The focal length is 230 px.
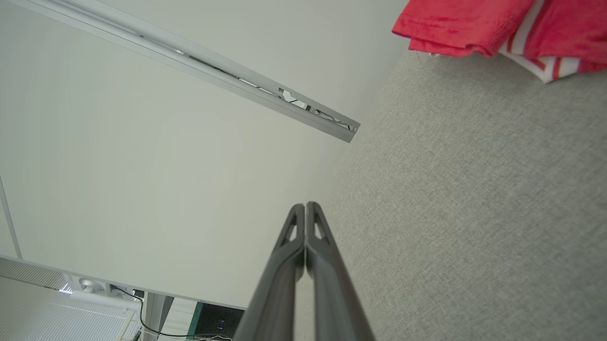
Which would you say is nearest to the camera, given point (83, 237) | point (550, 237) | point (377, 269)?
point (550, 237)

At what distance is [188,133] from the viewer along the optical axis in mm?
699

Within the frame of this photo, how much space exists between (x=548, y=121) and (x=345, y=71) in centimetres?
56.2

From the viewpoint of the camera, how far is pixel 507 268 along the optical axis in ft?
0.42

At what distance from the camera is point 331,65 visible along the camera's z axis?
613 mm

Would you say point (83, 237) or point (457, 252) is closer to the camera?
point (457, 252)

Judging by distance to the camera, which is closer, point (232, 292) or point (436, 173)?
point (436, 173)

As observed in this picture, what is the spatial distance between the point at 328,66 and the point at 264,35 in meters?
0.18

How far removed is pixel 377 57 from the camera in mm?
601

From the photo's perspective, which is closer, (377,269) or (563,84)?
(563,84)

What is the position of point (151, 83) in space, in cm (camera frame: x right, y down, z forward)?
(-41.2, -28.8, 62.6)

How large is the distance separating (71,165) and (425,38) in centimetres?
101.1

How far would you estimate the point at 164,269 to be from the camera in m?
0.98

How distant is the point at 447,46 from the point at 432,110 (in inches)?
2.44

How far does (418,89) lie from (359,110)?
0.43 meters

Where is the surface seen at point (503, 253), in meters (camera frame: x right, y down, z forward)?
(0.116, 0.037, 0.131)

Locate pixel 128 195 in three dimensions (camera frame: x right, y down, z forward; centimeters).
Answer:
(-60.0, 2.1, 79.8)

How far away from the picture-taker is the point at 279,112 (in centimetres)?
67.8

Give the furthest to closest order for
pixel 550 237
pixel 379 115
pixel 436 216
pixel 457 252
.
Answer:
pixel 379 115, pixel 436 216, pixel 457 252, pixel 550 237

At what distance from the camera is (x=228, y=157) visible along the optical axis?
74.1 centimetres

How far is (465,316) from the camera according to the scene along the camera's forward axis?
0.14m

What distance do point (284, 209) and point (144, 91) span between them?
21.32 inches

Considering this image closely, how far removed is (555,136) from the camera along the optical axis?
126 millimetres
